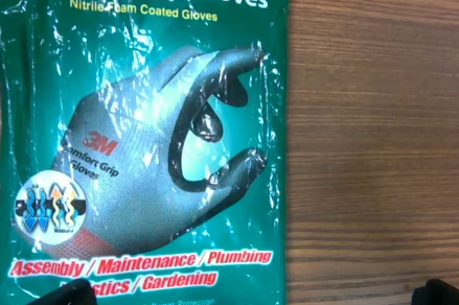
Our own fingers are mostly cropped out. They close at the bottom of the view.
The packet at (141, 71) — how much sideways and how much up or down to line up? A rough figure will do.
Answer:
Left: 53 mm / up: 48 mm.
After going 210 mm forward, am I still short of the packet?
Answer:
No.
